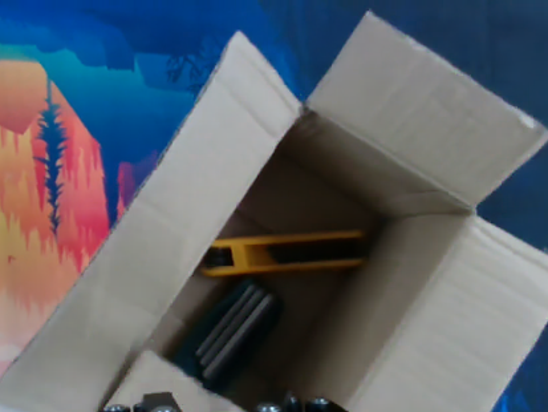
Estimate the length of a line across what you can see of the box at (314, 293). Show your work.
Actual size ≈ 19.9 cm
Edge pixels: (146, 182), (489, 410)
Size in pixels = sqrt((489 - 146)^2 + (410 - 182)^2) = 412 px
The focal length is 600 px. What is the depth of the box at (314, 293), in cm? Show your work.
Distance from the camera = focal length * actual size / size in pixels = 600 * 19.9 / 412 = 29.0 cm
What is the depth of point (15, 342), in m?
0.435
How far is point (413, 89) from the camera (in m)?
0.286
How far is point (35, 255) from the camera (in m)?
0.434
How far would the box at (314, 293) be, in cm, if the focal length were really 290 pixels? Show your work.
Distance from the camera = focal length * actual size / size in pixels = 290 * 19.9 / 412 = 14.0 cm
